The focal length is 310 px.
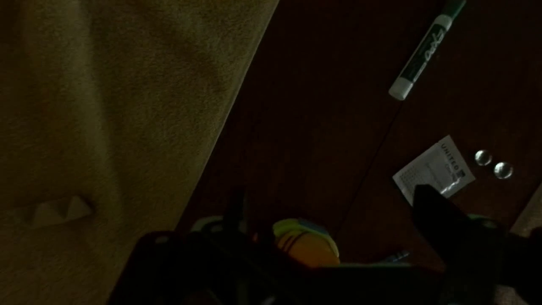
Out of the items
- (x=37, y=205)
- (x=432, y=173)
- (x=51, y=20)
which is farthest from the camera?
(x=432, y=173)

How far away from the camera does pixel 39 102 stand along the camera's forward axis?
0.287 metres

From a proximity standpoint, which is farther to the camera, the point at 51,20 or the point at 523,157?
the point at 523,157

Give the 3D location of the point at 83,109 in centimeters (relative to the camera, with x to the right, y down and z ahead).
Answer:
(-17.7, -4.2, 29.1)

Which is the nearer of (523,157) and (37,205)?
(37,205)

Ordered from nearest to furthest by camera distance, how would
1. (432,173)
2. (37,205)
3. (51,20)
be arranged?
(51,20), (37,205), (432,173)

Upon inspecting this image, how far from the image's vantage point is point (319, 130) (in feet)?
1.079

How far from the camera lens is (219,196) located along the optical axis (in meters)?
0.328

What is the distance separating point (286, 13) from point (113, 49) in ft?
0.550

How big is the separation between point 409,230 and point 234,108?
241 mm

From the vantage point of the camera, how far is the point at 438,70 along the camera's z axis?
13.12 inches

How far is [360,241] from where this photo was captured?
0.353m

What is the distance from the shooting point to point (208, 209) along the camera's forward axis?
0.328m

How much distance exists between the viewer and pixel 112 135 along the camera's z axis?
0.299m

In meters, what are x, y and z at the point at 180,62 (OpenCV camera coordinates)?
(-0.089, -0.088, 0.297)

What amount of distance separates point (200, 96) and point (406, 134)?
223mm

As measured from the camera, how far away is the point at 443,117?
341mm

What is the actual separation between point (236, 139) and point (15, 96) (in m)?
0.206

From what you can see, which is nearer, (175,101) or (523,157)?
(175,101)

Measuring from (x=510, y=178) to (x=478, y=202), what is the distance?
4.6 centimetres

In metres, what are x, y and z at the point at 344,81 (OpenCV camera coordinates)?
(0.075, -0.076, 0.324)

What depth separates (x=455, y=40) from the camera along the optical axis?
33.0 centimetres

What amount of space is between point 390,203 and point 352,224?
4.9 cm
